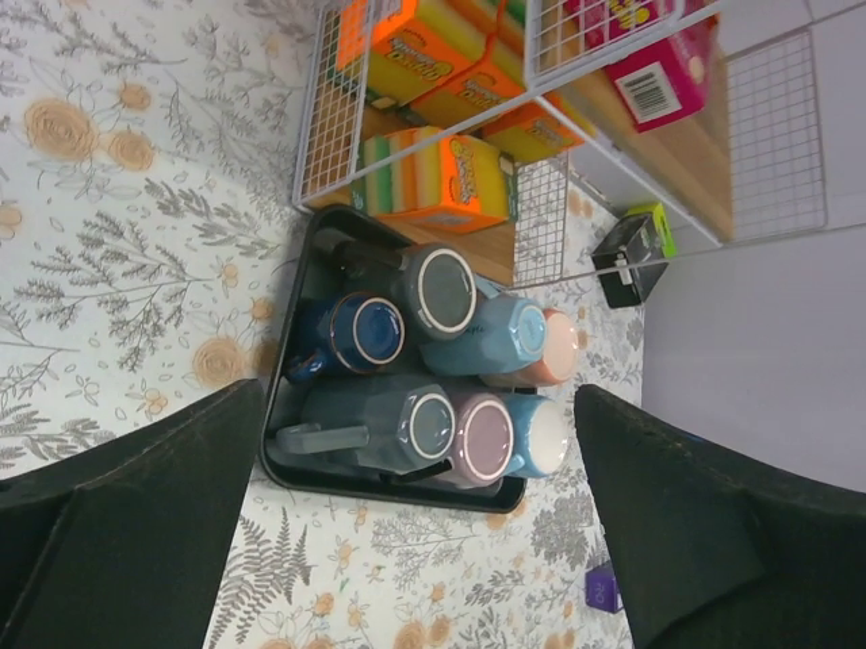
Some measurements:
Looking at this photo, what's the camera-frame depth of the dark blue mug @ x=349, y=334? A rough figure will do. 15 inches
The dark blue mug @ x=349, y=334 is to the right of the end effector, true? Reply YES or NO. NO
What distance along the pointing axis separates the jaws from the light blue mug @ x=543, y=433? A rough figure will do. 7 inches
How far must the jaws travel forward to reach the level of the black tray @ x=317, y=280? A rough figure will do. 10 inches
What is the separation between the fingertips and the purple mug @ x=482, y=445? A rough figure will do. 13 inches
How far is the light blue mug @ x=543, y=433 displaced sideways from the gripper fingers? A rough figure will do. right 5 inches
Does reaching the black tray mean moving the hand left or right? left
